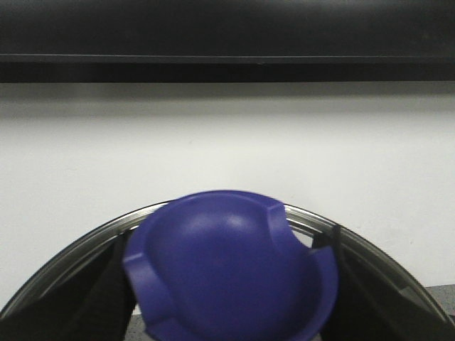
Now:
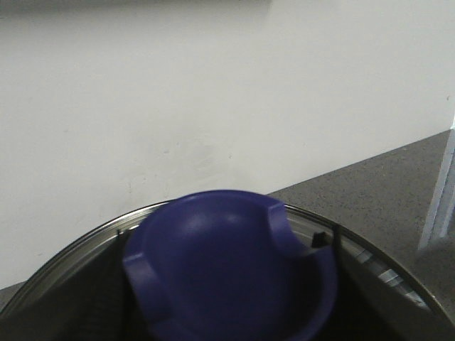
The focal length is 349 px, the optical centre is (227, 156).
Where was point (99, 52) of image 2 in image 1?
[332, 146]
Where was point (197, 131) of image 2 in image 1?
[389, 215]
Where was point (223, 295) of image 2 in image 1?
moved
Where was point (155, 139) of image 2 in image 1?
[353, 215]
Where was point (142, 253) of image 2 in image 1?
on the gripper
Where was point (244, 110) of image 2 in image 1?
[435, 204]
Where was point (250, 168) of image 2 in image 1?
[428, 256]
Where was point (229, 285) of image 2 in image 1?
moved
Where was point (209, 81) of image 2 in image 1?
[409, 176]
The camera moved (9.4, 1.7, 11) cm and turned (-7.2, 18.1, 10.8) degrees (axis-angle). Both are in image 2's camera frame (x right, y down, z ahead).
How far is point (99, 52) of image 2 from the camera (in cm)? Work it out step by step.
In image 1: (332, 146)
Lens distortion: small
Corrected for the turn = (332, 146) rotated by (7.2, -18.1, -10.8) degrees = (212, 94)
Shift in x = 212 - 99 = 113 px
Pixels from centre = 212 - 227 = -15 px
Depth = (focal length * move right - pixels from centre * move ahead) / shift = (349 * 9.4 - (-15) * 11) / 113 = (3280.6 - (-165)) / 113 = 3445.6 / 113 = 30.5 cm
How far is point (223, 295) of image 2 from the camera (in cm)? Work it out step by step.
In image 1: it moved, so can't triangulate
Depth by eye ≈ 10.1 cm
